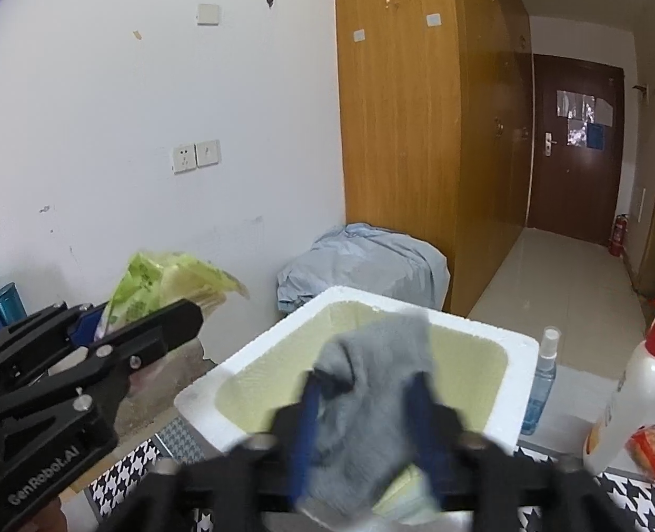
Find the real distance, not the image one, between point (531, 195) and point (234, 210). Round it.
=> Approx. 3.13 m.
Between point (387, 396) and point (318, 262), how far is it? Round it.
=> Approx. 1.18 m.
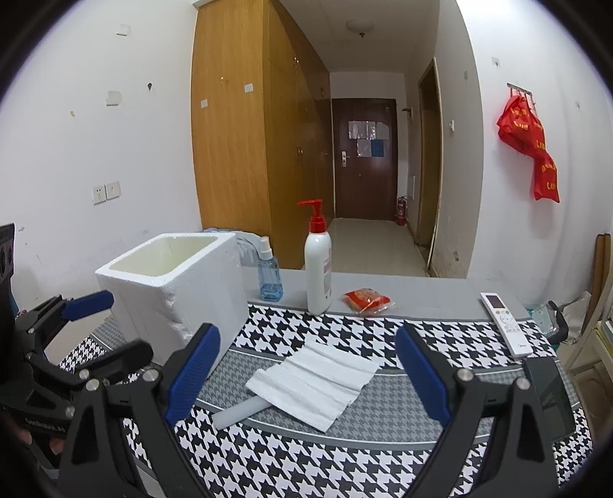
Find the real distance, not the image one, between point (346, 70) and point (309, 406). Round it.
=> Approx. 4.01 m.
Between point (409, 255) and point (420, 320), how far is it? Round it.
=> Approx. 2.18 m.
